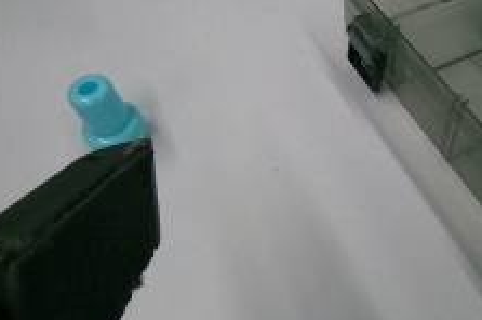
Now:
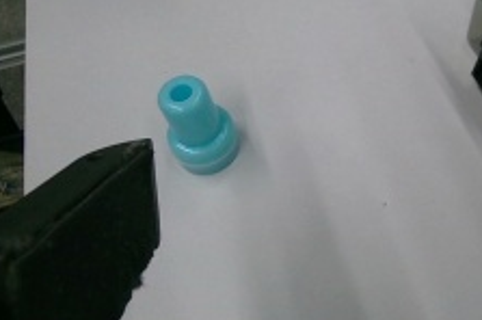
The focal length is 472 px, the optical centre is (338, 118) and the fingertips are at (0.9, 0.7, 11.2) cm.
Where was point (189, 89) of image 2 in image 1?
[95, 85]
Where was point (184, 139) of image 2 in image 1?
[97, 131]
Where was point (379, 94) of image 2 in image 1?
[271, 82]
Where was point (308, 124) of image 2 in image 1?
[210, 112]
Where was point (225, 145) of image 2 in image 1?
[135, 134]
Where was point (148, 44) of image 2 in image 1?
[63, 60]
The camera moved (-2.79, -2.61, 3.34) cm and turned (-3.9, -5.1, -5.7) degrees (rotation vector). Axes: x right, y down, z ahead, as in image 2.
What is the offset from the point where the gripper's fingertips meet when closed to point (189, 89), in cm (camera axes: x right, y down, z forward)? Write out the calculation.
Same point in image 1: (95, 85)
Lens distortion: small
Without the rotation = (95, 85) rotated by (3.9, 5.1, 5.7) degrees = (150, 33)
Shift in y = 33 - 89 = -56 px
Pixels from centre = 33 - 118 = -85 px
Depth = (focal length * move down - pixels from centre * move ahead) / shift = (472 * (-2.61) - (-85) * 3.34) / (-56) = (-1231.92 - (-283.9)) / (-56) = -948.02 / (-56) = 16.9 cm
Right of the camera = (x - centre x) * depth / focal length = (189 - 338) * 16.9 / 472 = -5.3 cm
Down from the camera = (y - centre y) * depth / focal length = (89 - 118) * 16.9 / 472 = -1.0 cm
From the fingertips = (right, down, depth) - fingertips = (-5.3, -1.0, 16.9) - (0.9, 0.7, 11.2) = (-6.2, -1.7, 5.7) cm
Is that point where the fingertips would close? no
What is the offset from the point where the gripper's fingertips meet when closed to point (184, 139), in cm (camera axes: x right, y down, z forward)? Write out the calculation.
Same point in image 1: (97, 131)
Lens distortion: small
Without the rotation = (97, 131) rotated by (3.9, 5.1, 5.7) degrees = (149, 78)
Shift in y = 78 - 139 = -61 px
Pixels from centre = 78 - 118 = -40 px
Depth = (focal length * move down - pixels from centre * move ahead) / shift = (472 * (-2.61) - (-40) * 3.34) / (-61) = (-1231.92 - (-133.6)) / (-61) = -1098.32 / (-61) = 18.0 cm
Right of the camera = (x - centre x) * depth / focal length = (184 - 338) * 18.0 / 472 = -5.9 cm
Down from the camera = (y - centre y) * depth / focal length = (139 - 118) * 18.0 / 472 = 0.8 cm
From the fingertips = (right, down, depth) - fingertips = (-5.9, 0.8, 18.0) - (0.9, 0.7, 11.2) = (-6.8, 0.1, 6.8) cm
Is that point where the fingertips would close? no
